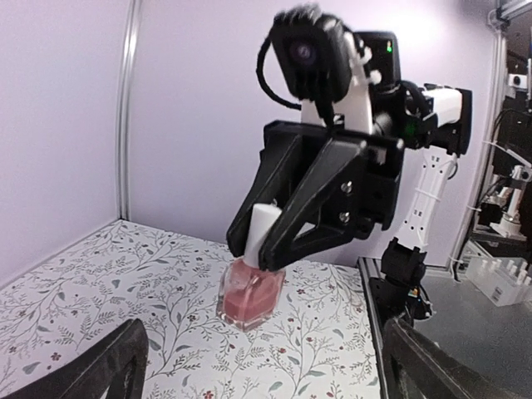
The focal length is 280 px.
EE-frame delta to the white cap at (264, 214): 0.0 cm to the right; 1.9 cm up; 6.0 cm forward
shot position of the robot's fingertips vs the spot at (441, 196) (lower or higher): lower
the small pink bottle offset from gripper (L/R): 0.7 cm to the left
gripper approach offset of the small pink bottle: 4.0 cm
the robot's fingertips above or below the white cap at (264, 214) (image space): below
